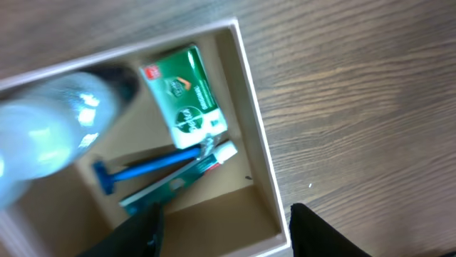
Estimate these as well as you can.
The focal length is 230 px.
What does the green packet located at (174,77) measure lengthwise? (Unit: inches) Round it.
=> about 3 in
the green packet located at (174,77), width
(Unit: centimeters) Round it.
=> about 5 cm
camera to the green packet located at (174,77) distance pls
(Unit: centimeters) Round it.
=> about 21 cm
